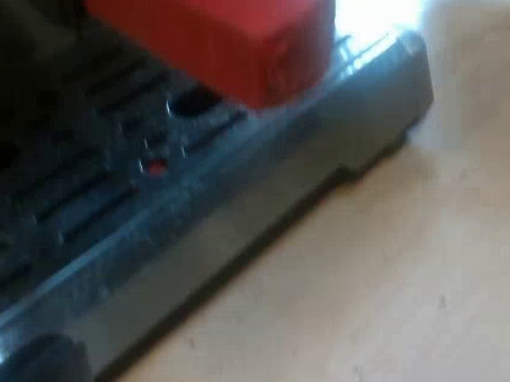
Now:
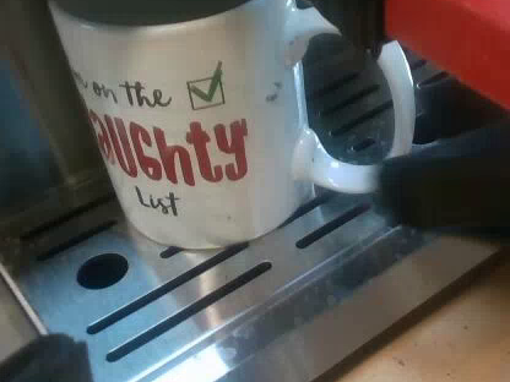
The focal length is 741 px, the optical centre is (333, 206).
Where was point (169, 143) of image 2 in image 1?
out of view
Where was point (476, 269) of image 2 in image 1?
[262, 239]
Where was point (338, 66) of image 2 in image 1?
[103, 40]
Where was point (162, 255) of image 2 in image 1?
out of view
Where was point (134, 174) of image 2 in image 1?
out of view
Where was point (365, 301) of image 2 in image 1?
[141, 286]
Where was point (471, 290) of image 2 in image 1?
[257, 261]
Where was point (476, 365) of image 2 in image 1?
[264, 334]
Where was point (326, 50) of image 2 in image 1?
hidden
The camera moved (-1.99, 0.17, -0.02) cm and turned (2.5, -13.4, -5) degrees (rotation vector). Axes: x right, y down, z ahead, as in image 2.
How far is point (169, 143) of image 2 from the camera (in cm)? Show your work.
Match in image 1: out of view, so can't triangulate
Estimated depth ≈ 24.7 cm
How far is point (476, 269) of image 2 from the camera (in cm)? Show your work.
Match in image 1: (262, 239)
Lens distortion: small
Corrected for the turn = (262, 239) rotated by (-2.5, 13.4, 5) degrees = (432, 273)
Parallax in x = 432 - 476 = -44 px
Pixels from centre = 432 - 333 = 99 px
Depth = (focal length · move right - pixels from centre · move ahead) / parallax = (741 · (-1.99) - 99 · (-0.02)) / (-44) = (-1474.59 - (-1.98)) / (-44) = -1472.61 / (-44) = 33.5 cm
